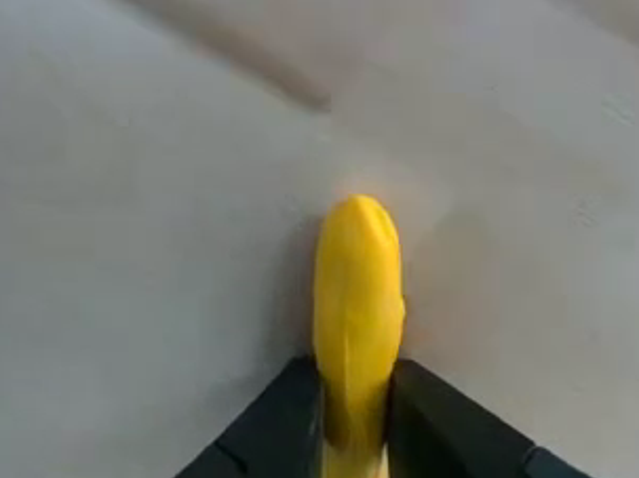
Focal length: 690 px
What is the depth value of pixel (x=602, y=114)?
A. 9.2 cm
B. 5.7 cm
A

Please tell me the depth of pixel (x=490, y=264) as seen from the camera.
A. 15.7 cm
B. 10.1 cm
C. 24.3 cm
D. 6.6 cm
B

what depth is pixel (x=365, y=375) at
A. 9.7 cm
B. 5.4 cm
C. 30.7 cm
D. 17.2 cm
A

